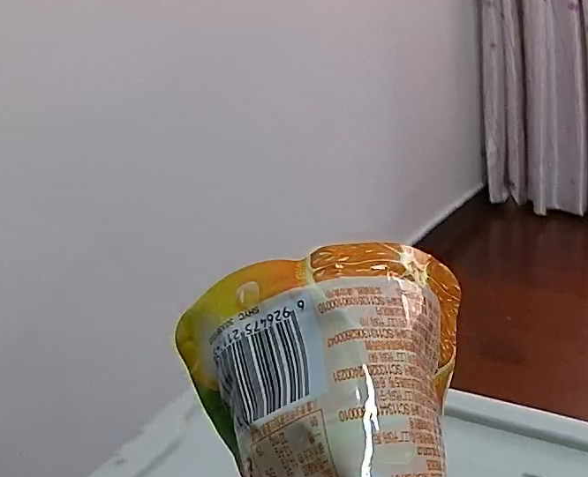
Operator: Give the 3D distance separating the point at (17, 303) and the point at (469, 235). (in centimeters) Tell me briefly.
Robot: 147.9 centimeters
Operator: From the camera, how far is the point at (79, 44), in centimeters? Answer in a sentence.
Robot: The camera is 63.7 centimeters from the point at (79, 44).
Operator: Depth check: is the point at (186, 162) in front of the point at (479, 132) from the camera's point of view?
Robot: Yes.
